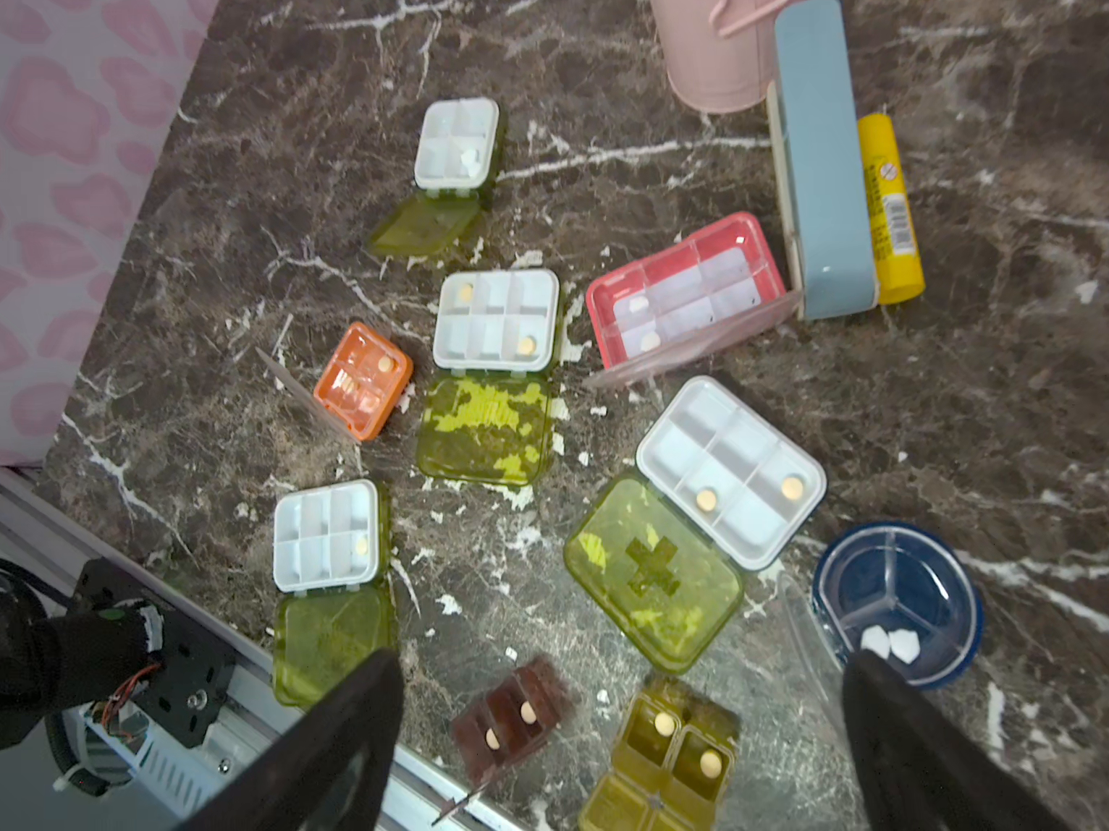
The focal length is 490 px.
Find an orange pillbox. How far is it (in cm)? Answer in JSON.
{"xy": [365, 377], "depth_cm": 36.6}
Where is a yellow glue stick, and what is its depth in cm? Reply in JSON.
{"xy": [891, 220], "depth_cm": 26.0}
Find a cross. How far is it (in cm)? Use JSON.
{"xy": [654, 576], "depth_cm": 29.1}
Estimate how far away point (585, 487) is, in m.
0.32
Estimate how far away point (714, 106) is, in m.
0.33
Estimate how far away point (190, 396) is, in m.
0.44
